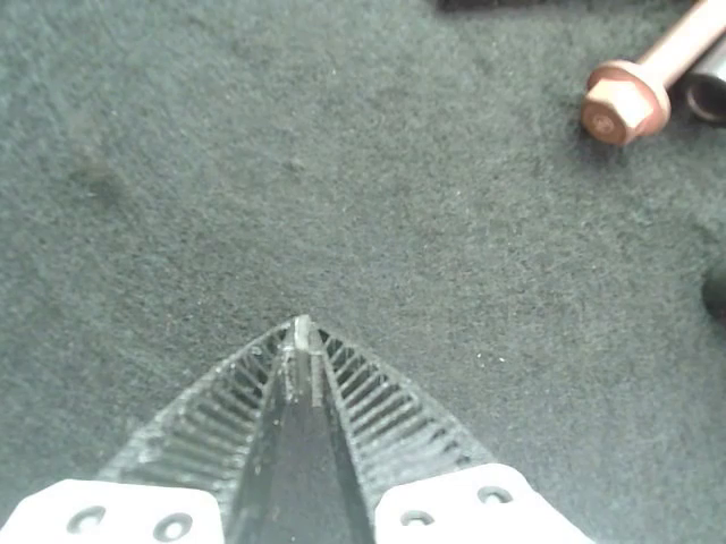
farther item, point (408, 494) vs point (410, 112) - Point (410, 112).
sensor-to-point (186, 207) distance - 12.9 cm.
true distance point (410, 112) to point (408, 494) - 9.1 cm.
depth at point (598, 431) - 13.4 cm.
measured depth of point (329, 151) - 13.0 cm.
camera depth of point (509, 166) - 13.2 cm.
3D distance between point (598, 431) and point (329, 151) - 10.0 cm.
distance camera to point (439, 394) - 13.3 cm.
